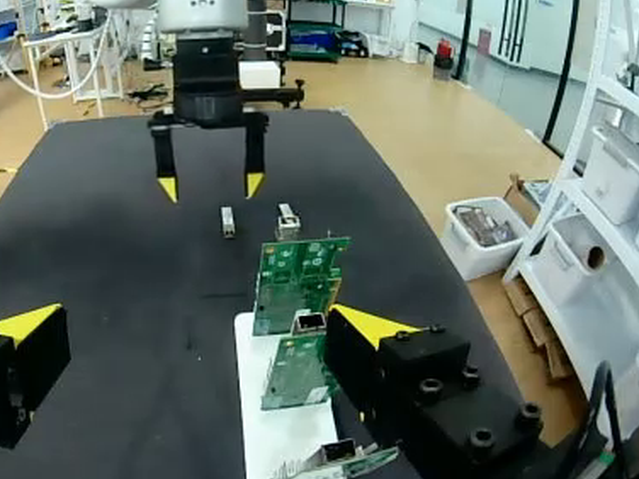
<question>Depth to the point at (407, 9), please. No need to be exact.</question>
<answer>~3.7 meters</answer>
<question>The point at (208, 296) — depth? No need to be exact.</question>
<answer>~0.4 meters</answer>
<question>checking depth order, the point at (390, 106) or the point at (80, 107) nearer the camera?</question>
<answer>the point at (80, 107)</answer>
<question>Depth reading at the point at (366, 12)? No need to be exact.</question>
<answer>~3.6 meters</answer>
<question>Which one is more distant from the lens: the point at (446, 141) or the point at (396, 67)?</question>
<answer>the point at (396, 67)</answer>
